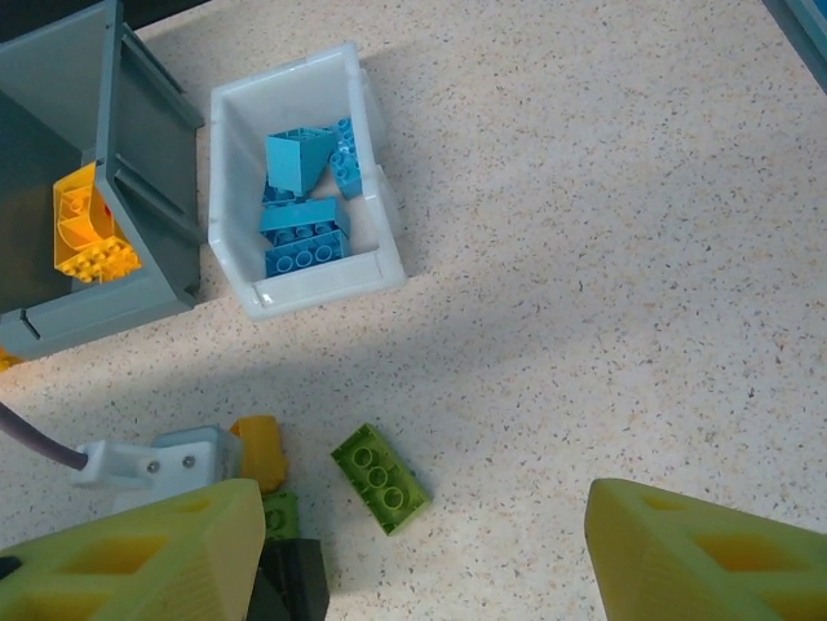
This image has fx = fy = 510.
Question: Needed: the hand-frame displacement taking the fingertips to the white bin located at (319, 89).
[A] left by 8 cm, down by 6 cm and forward by 36 cm
[B] left by 8 cm, up by 6 cm and forward by 36 cm
[C] right by 8 cm, down by 6 cm and forward by 36 cm
[D] right by 8 cm, up by 6 cm and forward by 36 cm
Answer: B

Question: Q: how far are the fingertips from the blue brick located at (305, 252)?
[A] 31 cm
[B] 17 cm
Answer: A

